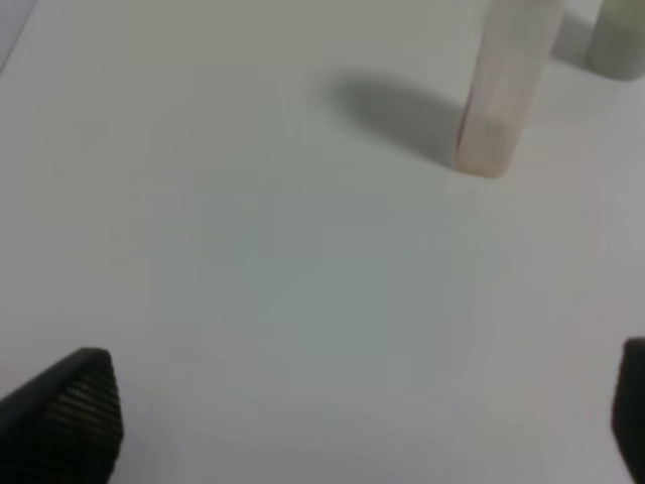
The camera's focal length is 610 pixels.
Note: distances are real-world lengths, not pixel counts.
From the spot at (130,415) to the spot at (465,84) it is 34.9 cm.
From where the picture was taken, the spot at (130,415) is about 31.3 cm away.
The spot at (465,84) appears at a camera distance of 49.1 cm.
